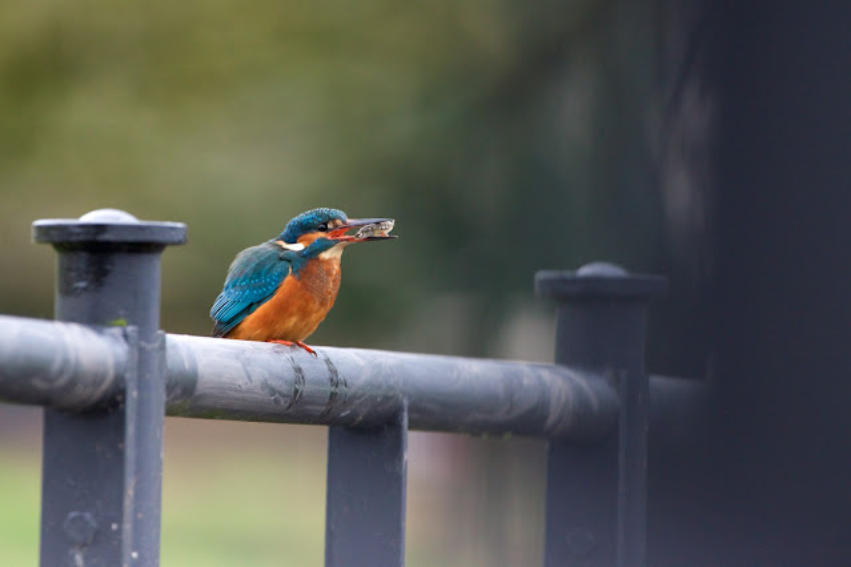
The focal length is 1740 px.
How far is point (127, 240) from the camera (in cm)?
108.4
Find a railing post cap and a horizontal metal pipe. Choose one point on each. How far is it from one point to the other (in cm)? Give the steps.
Railing post cap: at (108, 229), depth ≈ 108.0 cm
Horizontal metal pipe: at (382, 390), depth ≈ 126.5 cm
Difference in the image plane ≈ 20.0 cm
Depth difference = 126.5 - 108.0 = 18.5 cm
Distance = √(difference in the image plane² + depth difference²) = √(20.0² + 18.5²) = 27.2 cm
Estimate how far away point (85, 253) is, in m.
1.09
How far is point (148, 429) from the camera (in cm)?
107.5
